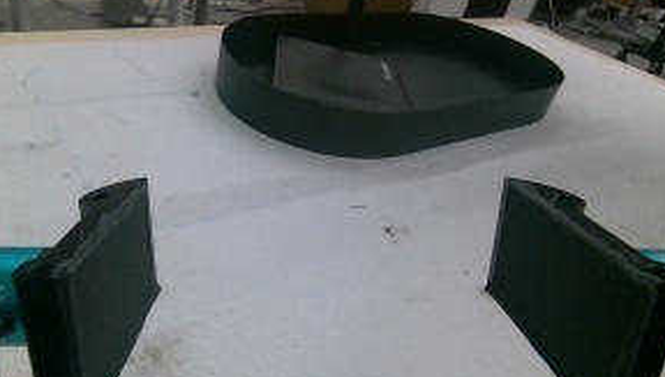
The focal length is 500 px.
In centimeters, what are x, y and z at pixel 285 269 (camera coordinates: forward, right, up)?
(20.5, -2.0, -3.3)

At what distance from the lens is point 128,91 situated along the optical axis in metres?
0.296

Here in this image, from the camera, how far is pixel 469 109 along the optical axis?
1.079 ft

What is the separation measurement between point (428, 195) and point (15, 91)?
0.779 ft

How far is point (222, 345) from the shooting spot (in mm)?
167

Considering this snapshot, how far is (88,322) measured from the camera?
71mm

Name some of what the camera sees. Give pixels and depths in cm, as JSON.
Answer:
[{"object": "white mat", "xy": [310, 276], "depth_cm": 20.5}]

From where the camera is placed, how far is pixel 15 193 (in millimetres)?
200

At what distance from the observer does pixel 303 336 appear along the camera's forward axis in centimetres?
17.9

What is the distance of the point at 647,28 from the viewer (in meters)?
3.565

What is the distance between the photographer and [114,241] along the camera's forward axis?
0.081 meters

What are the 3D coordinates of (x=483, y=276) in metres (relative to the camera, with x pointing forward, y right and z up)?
(0.233, 0.067, -0.040)

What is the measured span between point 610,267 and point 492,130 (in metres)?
0.300

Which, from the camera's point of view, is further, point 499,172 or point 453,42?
point 453,42

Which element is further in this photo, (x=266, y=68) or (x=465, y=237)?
(x=266, y=68)

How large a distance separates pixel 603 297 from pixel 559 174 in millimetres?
280

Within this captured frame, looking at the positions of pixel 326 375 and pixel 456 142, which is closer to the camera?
pixel 326 375

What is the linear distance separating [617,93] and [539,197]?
0.492 metres
